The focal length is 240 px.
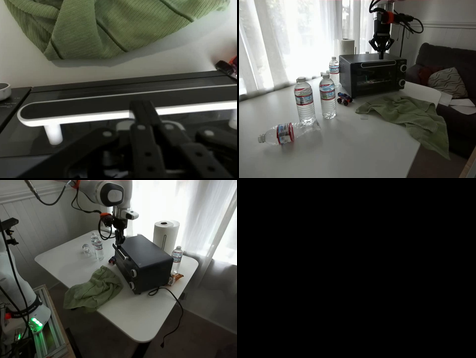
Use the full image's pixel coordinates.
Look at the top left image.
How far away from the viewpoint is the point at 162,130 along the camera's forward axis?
0.418 feet

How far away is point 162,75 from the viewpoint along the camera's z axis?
0.37m

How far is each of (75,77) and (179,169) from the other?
0.30 m

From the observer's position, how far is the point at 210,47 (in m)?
0.39

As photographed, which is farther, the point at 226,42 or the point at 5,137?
the point at 226,42

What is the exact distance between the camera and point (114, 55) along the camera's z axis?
37.0 centimetres

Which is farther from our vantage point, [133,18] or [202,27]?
[202,27]

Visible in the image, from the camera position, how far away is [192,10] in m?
0.35

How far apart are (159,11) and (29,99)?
0.22m

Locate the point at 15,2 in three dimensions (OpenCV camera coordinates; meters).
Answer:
(-0.143, -0.120, 0.327)

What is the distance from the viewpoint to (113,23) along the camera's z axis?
14.02 inches

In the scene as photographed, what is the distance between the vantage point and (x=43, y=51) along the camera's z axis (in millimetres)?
365

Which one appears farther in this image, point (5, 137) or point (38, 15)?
point (38, 15)

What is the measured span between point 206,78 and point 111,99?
0.646ft

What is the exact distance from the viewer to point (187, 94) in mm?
198

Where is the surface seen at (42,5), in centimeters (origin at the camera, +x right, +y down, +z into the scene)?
(-10.5, -11.5, 32.7)

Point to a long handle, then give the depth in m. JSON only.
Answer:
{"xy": [82, 108], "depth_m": 0.189}

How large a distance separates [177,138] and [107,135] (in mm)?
34
